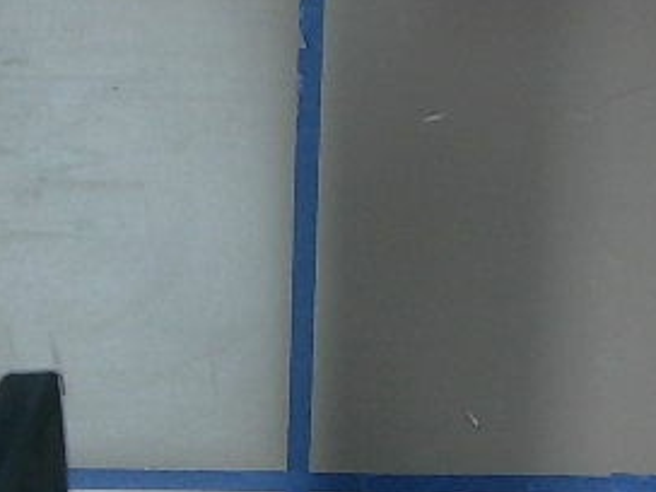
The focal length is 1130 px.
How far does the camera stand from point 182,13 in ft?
1.434

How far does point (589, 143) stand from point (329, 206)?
10.9 centimetres

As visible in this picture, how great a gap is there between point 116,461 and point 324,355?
0.102 meters

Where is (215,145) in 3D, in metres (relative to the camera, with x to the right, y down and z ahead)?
(-0.045, -0.041, 0.456)

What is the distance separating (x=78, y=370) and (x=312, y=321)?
102 millimetres

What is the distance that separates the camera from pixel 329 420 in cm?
49.7

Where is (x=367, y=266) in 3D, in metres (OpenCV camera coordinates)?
(0.017, 0.008, 0.474)

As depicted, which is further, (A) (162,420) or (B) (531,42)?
(A) (162,420)

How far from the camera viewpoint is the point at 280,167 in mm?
459

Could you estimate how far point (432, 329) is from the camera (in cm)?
48.4

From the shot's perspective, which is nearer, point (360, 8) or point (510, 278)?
point (360, 8)

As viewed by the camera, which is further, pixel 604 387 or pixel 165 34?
pixel 604 387

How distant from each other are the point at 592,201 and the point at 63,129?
0.713 feet

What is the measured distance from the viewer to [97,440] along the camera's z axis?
19.61 inches

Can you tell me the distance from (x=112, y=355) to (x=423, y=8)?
196mm

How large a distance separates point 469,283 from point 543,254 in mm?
33

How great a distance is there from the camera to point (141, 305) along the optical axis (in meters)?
0.478

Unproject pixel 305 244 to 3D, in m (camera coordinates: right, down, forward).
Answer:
(-0.010, -0.001, 0.470)

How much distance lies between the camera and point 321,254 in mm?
472

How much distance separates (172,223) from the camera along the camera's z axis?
18.35 inches

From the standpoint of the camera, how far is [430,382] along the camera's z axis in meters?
0.492
